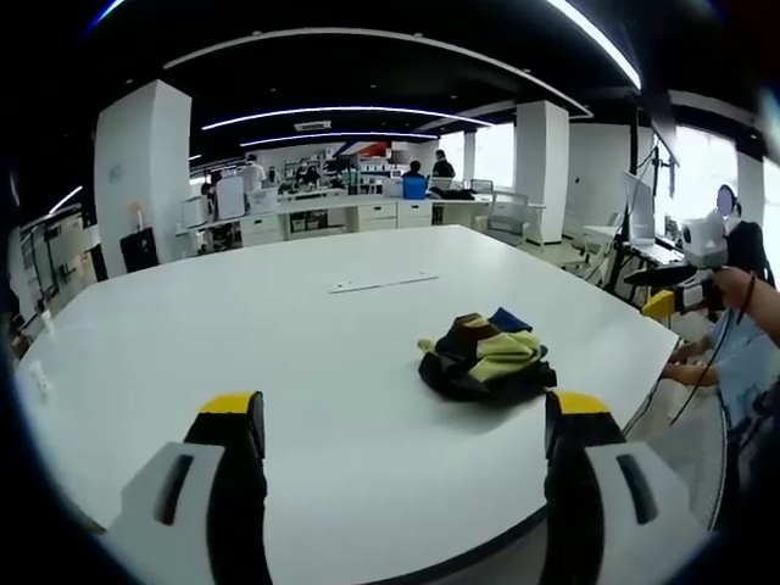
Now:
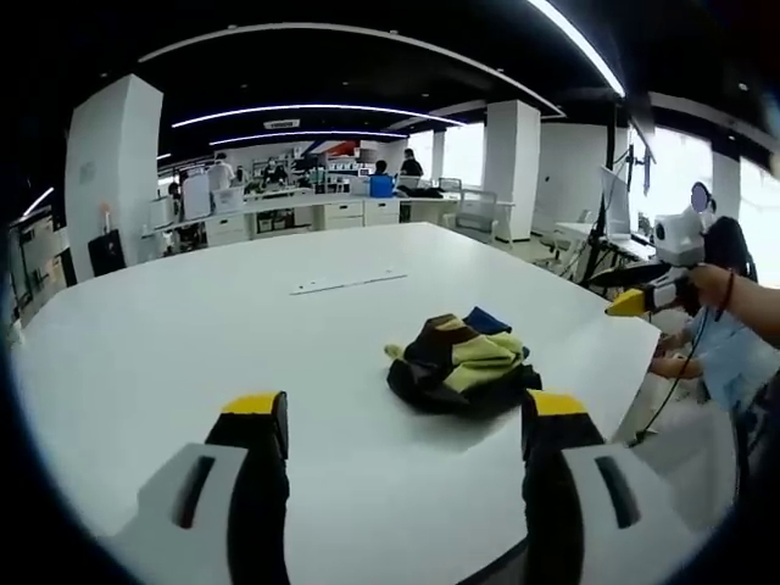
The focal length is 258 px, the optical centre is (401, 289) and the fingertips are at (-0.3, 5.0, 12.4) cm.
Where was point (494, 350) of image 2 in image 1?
[514, 346]
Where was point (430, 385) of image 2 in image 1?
[455, 374]
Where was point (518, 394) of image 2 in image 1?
[536, 387]
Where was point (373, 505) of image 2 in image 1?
[399, 479]
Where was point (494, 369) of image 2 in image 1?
[513, 363]
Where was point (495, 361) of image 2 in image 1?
[514, 356]
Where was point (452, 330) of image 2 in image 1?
[478, 328]
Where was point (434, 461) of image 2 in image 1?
[456, 443]
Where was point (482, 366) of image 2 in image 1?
[502, 359]
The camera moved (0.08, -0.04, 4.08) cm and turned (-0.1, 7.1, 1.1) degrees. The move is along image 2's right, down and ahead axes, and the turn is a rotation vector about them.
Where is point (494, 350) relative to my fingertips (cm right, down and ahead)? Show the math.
In image 1: (514, 346)
Lens distortion: too large to triangulate
Depth ≈ 27.6 cm
Right of the camera ≈ 10.6 cm
Down from the camera ≈ 7.0 cm
Offset = (right, down, depth) − fingertips = (10.6, 7.0, 27.6) − (-0.3, 5.0, 12.4) = (10.9, 2.0, 15.2) cm
Between the fingers? no
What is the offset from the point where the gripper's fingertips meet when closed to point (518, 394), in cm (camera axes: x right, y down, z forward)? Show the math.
In image 1: (536, 387)
Lens distortion: too large to triangulate
Depth ≈ 28.5 cm
Right of the camera ≈ 14.9 cm
Down from the camera ≈ 13.4 cm
Offset = (right, down, depth) − fingertips = (14.9, 13.4, 28.5) − (-0.3, 5.0, 12.4) = (15.2, 8.4, 16.1) cm
Between the fingers? no
